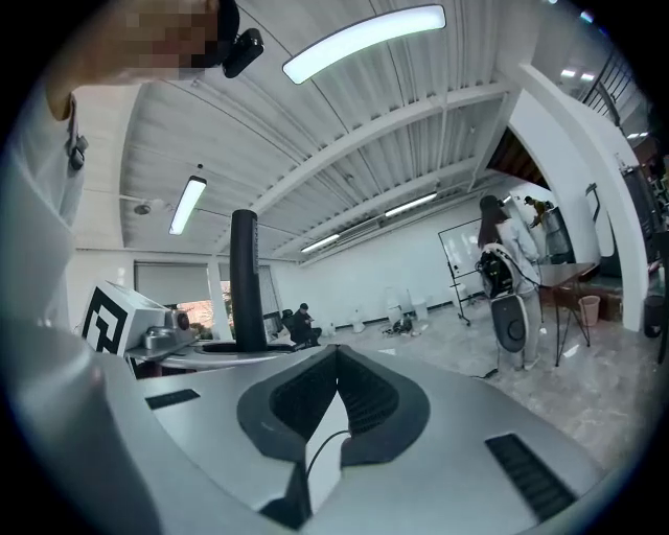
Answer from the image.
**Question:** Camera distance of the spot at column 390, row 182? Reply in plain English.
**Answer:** The camera is separated from the spot at column 390, row 182 by 2.66 m.

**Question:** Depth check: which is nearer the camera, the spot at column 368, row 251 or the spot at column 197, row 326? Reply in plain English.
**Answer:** Of the spot at column 368, row 251 and the spot at column 197, row 326, the one in front from the camera's view is the spot at column 197, row 326.

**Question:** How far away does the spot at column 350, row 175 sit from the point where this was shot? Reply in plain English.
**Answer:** The camera is separated from the spot at column 350, row 175 by 2.25 m.

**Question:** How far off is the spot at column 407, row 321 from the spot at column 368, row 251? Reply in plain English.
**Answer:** A straight line from the spot at column 368, row 251 to the spot at column 407, row 321 would be 2.36 m long.

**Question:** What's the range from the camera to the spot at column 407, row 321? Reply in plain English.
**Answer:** In camera coordinates, the spot at column 407, row 321 has a depth of 3.13 m.

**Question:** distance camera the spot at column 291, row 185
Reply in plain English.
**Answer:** From where the picture was taken, the spot at column 291, row 185 is about 1.87 m away.

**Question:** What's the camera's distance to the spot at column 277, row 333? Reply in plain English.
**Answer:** From the viewpoint of this photo, the spot at column 277, row 333 is 4.26 m away.

